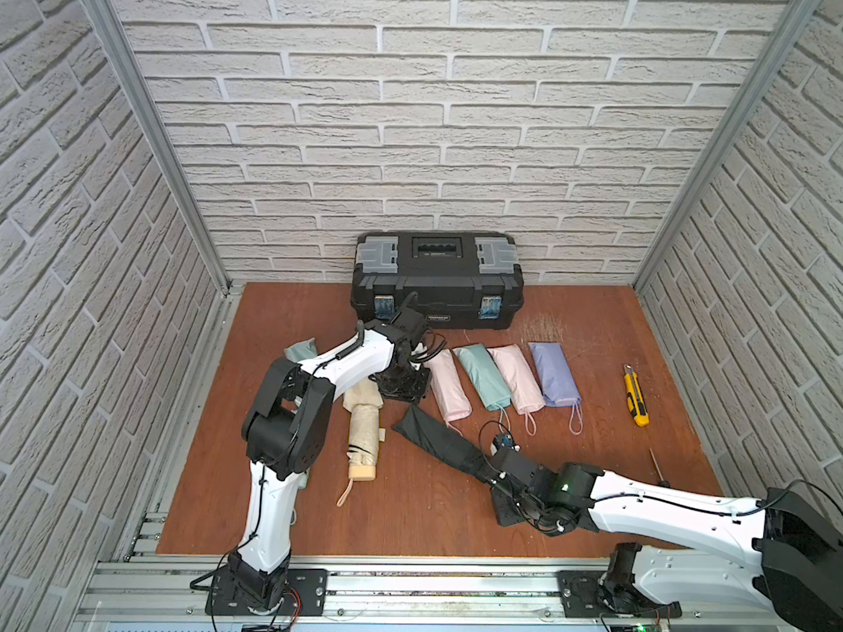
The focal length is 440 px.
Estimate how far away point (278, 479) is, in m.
0.567
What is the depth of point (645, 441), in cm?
94.0
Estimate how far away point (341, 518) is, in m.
0.836
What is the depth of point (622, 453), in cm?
92.5
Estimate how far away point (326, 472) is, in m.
0.887
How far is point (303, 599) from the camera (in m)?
0.746
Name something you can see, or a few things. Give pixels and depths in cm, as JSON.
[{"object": "lavender sleeved umbrella", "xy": [557, 381], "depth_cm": 99.9}, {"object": "aluminium mounting rail", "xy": [364, 593], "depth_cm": 76.7}, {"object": "yellow utility knife", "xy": [636, 400], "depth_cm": 98.4}]
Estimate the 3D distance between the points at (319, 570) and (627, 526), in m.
0.525
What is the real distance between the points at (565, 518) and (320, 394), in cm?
36.2
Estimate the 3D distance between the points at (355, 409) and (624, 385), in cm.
63.1
